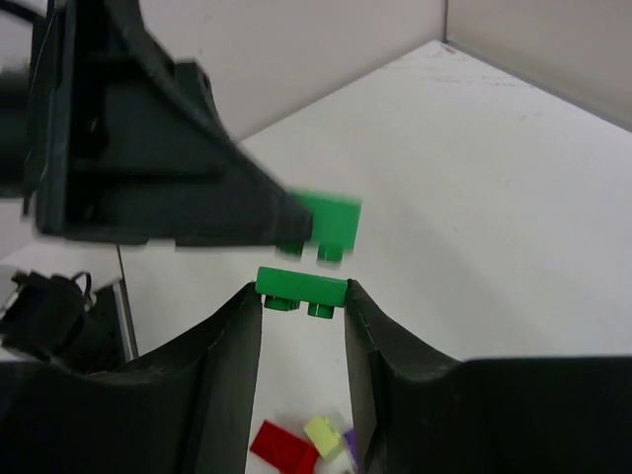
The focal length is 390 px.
nearer to lens (the point at x=228, y=395 / the point at x=570, y=209):
the point at x=228, y=395
the point at x=421, y=89 / the point at x=295, y=17 distance:
24.2 centimeters
range offset the point at x=295, y=17 behind the point at x=452, y=308:
20.9 centimeters
larger camera distance the point at x=421, y=89 or the point at x=541, y=141:
the point at x=421, y=89
the point at x=39, y=134 depth estimate:
13.1 centimeters
